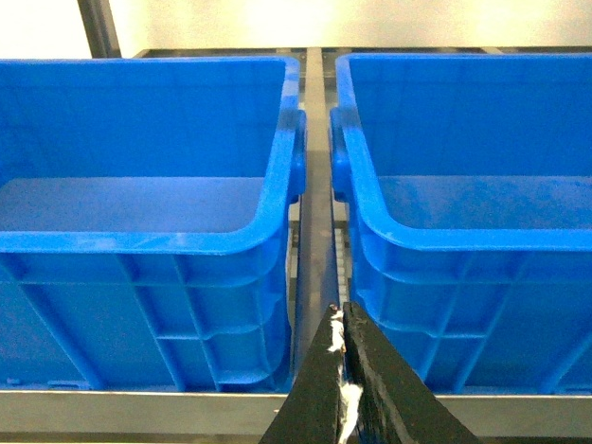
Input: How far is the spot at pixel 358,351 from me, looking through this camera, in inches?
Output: 3.1 inches
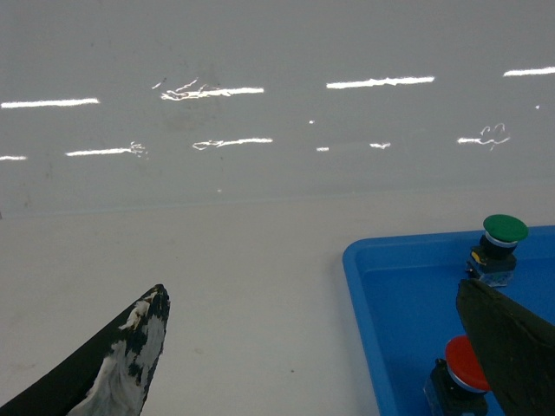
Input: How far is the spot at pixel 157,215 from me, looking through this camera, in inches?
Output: 20.6 inches
